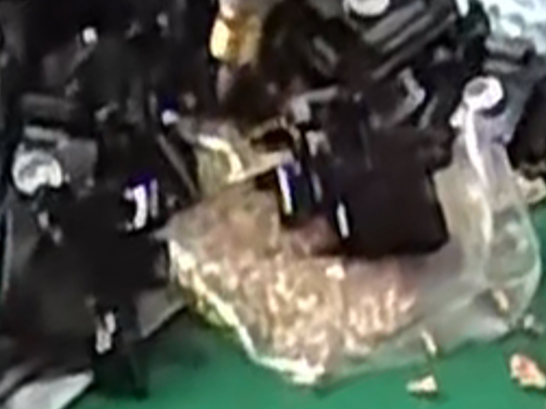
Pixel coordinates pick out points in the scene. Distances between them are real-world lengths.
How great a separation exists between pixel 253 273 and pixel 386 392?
83 millimetres

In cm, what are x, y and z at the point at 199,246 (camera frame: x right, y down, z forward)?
(-3.0, 1.7, 72.4)

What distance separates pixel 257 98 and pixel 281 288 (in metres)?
0.13

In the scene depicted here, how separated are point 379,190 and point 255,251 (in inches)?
2.29

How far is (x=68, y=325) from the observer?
0.68 m

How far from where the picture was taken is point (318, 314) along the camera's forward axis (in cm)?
70.3

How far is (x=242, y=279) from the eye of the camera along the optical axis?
28.07 inches

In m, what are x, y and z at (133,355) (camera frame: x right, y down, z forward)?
(-0.052, 0.057, 0.660)

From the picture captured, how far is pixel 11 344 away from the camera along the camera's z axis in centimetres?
63.7

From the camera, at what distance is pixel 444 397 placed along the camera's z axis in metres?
0.68

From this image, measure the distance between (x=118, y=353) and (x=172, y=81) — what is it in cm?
16.1

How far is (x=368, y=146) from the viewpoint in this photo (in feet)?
2.36

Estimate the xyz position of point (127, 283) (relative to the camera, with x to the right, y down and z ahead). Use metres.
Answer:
(-0.057, 0.031, 0.690)

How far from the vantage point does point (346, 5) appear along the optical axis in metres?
0.86

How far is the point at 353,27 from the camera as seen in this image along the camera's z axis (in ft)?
2.83

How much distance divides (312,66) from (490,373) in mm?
210

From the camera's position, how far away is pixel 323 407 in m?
0.66
